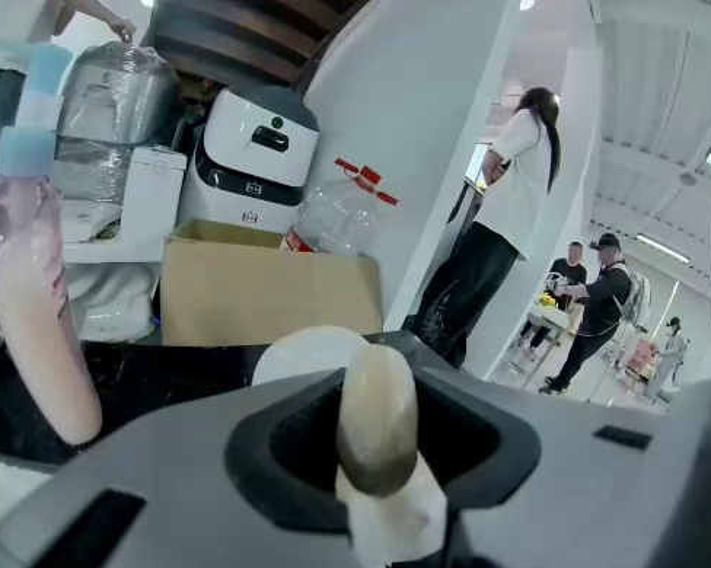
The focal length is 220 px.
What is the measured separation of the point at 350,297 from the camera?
1.999 feet

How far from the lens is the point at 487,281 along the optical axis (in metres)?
0.807

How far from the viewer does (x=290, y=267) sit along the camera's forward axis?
1.680 feet

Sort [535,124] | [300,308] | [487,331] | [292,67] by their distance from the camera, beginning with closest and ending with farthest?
[300,308] → [535,124] → [487,331] → [292,67]

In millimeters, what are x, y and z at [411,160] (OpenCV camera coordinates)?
(168, -381, 600)

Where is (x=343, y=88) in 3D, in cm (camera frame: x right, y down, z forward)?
(-10.3, -114.3, 100.9)

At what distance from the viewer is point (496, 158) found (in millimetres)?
698

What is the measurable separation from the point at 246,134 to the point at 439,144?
0.733 meters

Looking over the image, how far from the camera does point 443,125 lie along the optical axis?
50.8 centimetres

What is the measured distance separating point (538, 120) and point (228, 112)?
50.76 inches

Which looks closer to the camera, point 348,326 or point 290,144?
point 348,326

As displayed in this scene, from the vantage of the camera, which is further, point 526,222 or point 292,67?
point 292,67

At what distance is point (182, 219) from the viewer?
79.6cm

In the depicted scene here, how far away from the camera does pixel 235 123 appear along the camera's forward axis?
69.1 centimetres

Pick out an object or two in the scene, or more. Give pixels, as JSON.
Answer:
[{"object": "soap dish", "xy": [296, 360]}]

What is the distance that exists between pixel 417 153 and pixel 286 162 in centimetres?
59.0

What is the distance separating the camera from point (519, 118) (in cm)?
60.9

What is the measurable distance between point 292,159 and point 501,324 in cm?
125.3
